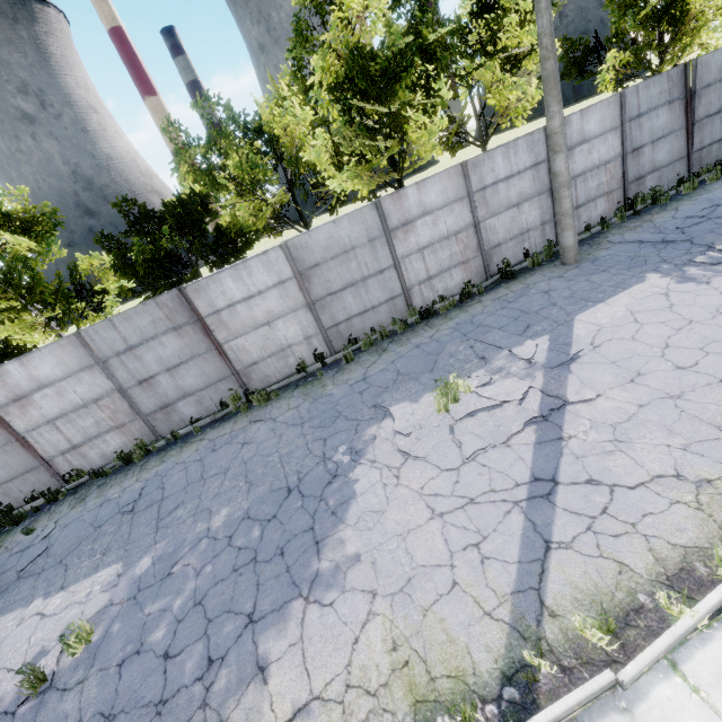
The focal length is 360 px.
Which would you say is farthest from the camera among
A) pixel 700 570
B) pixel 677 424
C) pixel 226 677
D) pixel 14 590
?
pixel 14 590

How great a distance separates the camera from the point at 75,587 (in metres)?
6.82

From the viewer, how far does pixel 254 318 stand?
33.8ft

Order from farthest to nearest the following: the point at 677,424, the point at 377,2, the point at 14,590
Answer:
the point at 377,2, the point at 14,590, the point at 677,424

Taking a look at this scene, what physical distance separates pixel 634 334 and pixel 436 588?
6.19 meters

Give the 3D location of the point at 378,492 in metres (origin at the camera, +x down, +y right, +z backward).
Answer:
(2.22, 0.30, -6.09)

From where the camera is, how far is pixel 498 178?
435 inches

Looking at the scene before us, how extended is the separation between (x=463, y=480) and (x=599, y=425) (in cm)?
228

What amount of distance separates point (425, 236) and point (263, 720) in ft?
35.9

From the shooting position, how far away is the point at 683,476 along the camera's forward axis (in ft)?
14.8

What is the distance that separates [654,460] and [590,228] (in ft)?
35.0

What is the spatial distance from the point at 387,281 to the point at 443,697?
31.2ft

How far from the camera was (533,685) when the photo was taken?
342 cm

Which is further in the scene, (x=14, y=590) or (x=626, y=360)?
(x=14, y=590)

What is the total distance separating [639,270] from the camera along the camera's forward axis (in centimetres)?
916

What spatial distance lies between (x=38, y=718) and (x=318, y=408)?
21.2ft

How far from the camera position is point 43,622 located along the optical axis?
20.9 feet

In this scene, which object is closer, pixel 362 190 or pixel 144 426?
pixel 144 426

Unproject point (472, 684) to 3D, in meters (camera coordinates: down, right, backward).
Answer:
(3.21, 1.10, -3.58)

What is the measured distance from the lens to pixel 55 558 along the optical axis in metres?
7.79

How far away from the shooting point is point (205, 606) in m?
5.44

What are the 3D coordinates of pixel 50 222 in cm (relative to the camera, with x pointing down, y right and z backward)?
(-403, -905, -1052)

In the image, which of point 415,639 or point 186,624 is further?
point 186,624
